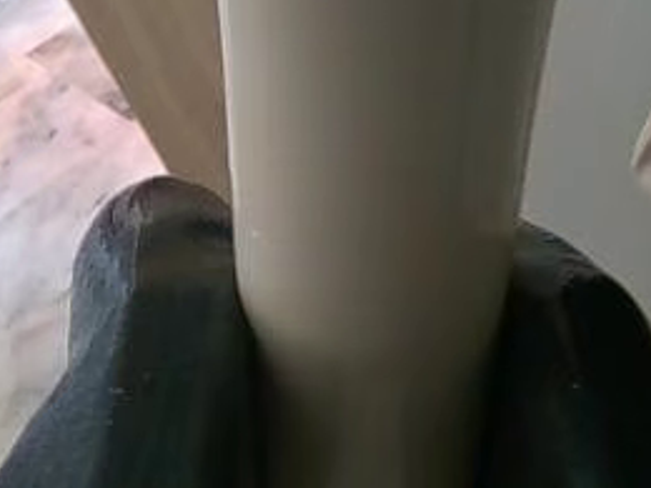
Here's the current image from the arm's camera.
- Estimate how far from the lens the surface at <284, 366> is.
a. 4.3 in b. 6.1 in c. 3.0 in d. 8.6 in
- c.
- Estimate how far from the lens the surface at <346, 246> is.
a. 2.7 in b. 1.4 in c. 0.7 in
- a.
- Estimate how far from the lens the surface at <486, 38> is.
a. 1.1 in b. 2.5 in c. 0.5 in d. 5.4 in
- b.
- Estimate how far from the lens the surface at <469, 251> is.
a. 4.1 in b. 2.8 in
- b.
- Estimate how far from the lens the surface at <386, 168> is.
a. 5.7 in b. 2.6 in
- b.
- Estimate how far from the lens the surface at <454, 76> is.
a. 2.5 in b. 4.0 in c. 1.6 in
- a.
